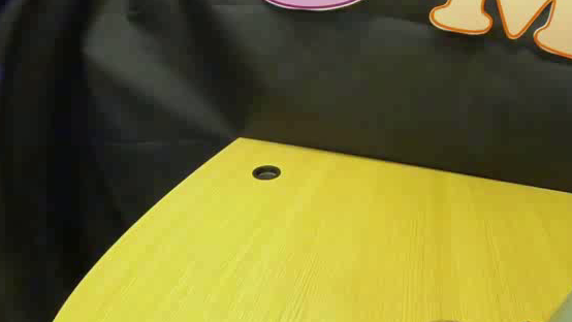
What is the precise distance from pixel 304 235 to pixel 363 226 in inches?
3.53

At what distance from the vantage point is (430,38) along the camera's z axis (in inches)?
20.73

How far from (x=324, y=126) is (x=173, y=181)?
39.1 centimetres

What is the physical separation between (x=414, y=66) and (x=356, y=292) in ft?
1.501

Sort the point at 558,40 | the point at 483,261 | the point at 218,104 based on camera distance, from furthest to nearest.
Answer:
1. the point at 218,104
2. the point at 558,40
3. the point at 483,261

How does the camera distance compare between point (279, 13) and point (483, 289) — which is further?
point (279, 13)

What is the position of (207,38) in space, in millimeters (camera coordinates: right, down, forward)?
(-197, -290, 668)

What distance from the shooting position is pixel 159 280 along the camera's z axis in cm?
37.2

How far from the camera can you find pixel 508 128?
0.537 m

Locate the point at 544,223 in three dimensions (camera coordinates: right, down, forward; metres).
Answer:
(0.433, 0.119, 0.425)

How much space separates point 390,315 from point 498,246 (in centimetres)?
22.2

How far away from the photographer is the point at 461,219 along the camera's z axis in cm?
46.1

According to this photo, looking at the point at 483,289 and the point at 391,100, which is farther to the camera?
the point at 391,100

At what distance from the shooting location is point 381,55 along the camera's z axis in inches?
22.62

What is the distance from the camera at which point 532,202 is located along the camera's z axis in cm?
49.1

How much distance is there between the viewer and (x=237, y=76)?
2.279 ft

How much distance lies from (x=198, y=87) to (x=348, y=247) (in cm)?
51.4

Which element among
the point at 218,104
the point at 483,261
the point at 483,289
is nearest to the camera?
the point at 483,289

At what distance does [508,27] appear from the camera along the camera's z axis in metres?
0.458

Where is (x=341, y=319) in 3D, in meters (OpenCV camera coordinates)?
(0.045, 0.187, 0.311)

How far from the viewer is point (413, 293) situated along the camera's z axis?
33.2cm

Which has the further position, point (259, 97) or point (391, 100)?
point (259, 97)

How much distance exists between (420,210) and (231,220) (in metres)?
0.298
